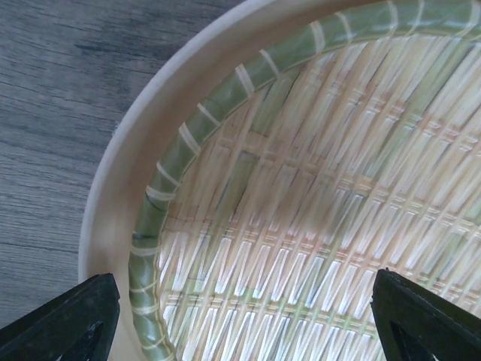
- Relative to the gripper's current aim, how far over and up or down is the plate located at 316,189 in cm? Roughly is fine. Reply in plain English.
- The offset is 2 centimeters to the right and 3 centimeters up.
- Estimate how much forward motion is left before the fingertips come level with the plate located at 316,189. In cm, please. Roughly is fine. Reply in plain English.
- 2 centimeters ahead.
